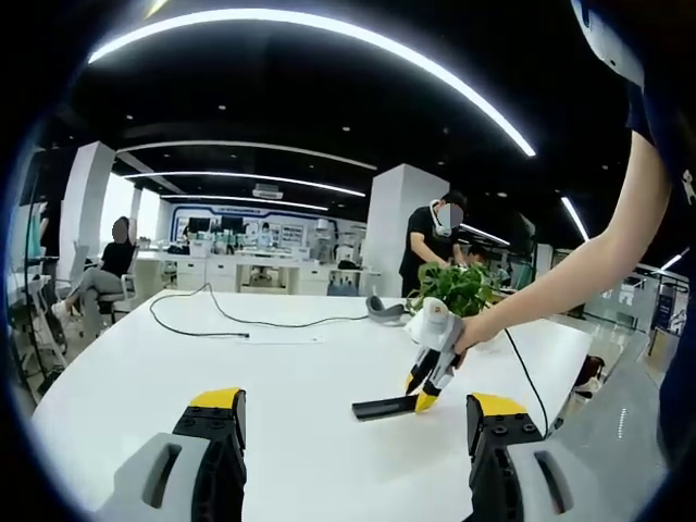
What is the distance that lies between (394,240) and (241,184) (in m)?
3.96

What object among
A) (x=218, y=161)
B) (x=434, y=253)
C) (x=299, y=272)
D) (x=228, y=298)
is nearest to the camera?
(x=228, y=298)

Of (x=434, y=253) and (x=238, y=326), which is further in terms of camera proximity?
(x=434, y=253)

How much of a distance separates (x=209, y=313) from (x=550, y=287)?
95.1 centimetres

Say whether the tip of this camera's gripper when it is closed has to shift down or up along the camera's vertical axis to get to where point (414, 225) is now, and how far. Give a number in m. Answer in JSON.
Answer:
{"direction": "up", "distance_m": 0.471}

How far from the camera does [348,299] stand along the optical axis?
1.25 m

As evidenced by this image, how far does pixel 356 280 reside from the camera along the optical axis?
3713 mm

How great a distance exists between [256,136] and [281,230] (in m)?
2.56

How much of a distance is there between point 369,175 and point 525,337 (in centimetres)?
408.5

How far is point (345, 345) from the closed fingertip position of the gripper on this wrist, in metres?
0.55

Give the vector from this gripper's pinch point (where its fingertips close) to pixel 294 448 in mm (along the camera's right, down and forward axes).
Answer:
(-91, 184, 127)

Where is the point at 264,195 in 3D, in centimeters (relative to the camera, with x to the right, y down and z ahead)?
(-219.0, -198.4, 467.0)

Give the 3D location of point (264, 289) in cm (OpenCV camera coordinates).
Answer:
(-178.1, 14.7, 402.2)

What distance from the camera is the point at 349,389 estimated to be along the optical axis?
430mm

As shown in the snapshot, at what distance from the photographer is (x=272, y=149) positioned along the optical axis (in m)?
3.15

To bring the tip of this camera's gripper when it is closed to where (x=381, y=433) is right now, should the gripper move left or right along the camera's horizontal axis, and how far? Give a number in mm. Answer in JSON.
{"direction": "right", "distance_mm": 36}

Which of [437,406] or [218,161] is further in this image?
[218,161]

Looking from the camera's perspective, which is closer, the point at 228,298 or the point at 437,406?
the point at 437,406

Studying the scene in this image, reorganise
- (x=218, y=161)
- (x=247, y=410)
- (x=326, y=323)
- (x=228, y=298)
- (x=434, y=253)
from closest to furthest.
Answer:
(x=247, y=410) → (x=326, y=323) → (x=228, y=298) → (x=434, y=253) → (x=218, y=161)

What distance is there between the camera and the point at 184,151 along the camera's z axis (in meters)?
2.64

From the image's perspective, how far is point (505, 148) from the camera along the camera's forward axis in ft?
6.85

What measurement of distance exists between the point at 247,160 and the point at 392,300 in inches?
155.30

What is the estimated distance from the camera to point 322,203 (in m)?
5.22

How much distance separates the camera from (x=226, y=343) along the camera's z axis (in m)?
0.52

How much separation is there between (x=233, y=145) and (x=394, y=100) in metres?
2.60

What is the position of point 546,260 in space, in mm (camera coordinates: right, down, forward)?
(4587, -530, 4284)

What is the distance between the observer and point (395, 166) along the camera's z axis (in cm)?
344.4
